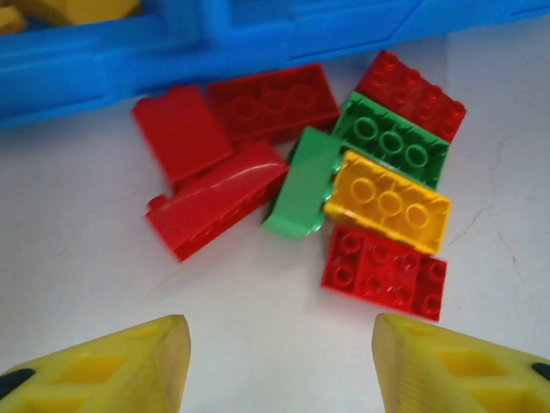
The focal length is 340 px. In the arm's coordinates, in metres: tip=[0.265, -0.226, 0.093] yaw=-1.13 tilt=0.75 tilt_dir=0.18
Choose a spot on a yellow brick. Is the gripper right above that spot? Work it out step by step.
Yellow brick: pixel (388, 200)
Going straight down, the gripper lands at: (244, 319)
Gap right in the picture ~ 0.071 m
Gap up in the picture ~ 0.058 m
Picture right, in the arm's axes = (cos(yaw), sin(yaw)) = (cos(-1.13), sin(-1.13)) = (0.427, -0.904)
Picture up, in the arm's axes = (-sin(yaw), cos(yaw)) = (0.904, 0.427)
Move = gap right * picture right + gap up * picture up = 0.071 * (0.427, -0.904) + 0.058 * (0.904, 0.427) = (0.083, -0.039) m
Goal = tip + move = (0.265, -0.226) + (0.083, -0.039) = (0.348, -0.265) m
Length of the move = sqrt(0.083**2 + (-0.039)**2) = 0.092 m
Lined up (within 0.02 m)? 0.092 >= 0.02, so no
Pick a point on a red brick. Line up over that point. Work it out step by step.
Red brick: pixel (385, 271)
Going straight down, the gripper lands at: (244, 319)
Gap right in the picture ~ 0.067 m
Gap up in the picture ~ 0.022 m
Picture right, in the arm's axes = (cos(yaw), sin(yaw)) = (cos(-1.13), sin(-1.13)) = (0.427, -0.904)
Picture up, in the arm's axes = (-sin(yaw), cos(yaw)) = (0.904, 0.427)
Move = gap right * picture right + gap up * picture up = 0.067 * (0.427, -0.904) + 0.022 * (0.904, 0.427) = (0.048, -0.051) m
Goal = tip + move = (0.265, -0.226) + (0.048, -0.051) = (0.313, -0.277) m
Length of the move = sqrt(0.048**2 + (-0.051)**2) = 0.070 m
Already lined up (within 0.02 m)? 0.070 >= 0.02, so no
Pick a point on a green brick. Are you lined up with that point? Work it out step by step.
Green brick: pixel (391, 142)
Going straight down, the gripper lands at: (244, 319)
Gap right in the picture ~ 0.078 m
Gap up in the picture ~ 0.092 m
Picture right, in the arm's axes = (cos(yaw), sin(yaw)) = (cos(-1.13), sin(-1.13)) = (0.427, -0.904)
Picture up, in the arm's axes = (-sin(yaw), cos(yaw)) = (0.904, 0.427)
Move = gap right * picture right + gap up * picture up = 0.078 * (0.427, -0.904) + 0.092 * (0.904, 0.427) = (0.116, -0.031) m
Goal = tip + move = (0.265, -0.226) + (0.116, -0.031) = (0.381, -0.257) m
Length of the move = sqrt(0.116**2 + (-0.031)**2) = 0.120 m
Lined up (within 0.02 m)? 0.120 >= 0.02, so no
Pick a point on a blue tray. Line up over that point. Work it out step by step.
Blue tray: pixel (258, 39)
Going straight down, the gripper lands at: (244, 319)
Gap right in the picture ~ -0.002 m
Gap up in the picture ~ 0.119 m
Picture right, in the arm's axes = (cos(yaw), sin(yaw)) = (cos(-1.13), sin(-1.13)) = (0.427, -0.904)
Picture up, in the arm's axes = (-sin(yaw), cos(yaw)) = (0.904, 0.427)
Move = gap right * picture right + gap up * picture up = -0.002 * (0.427, -0.904) + 0.119 * (0.904, 0.427) = (0.107, 0.053) m
Goal = tip + move = (0.265, -0.226) + (0.107, 0.053) = (0.372, -0.173) m
Length of the move = sqrt(0.107**2 + 0.053**2) = 0.119 m
Already lined up (within 0.02 m)? 0.119 >= 0.02, so no
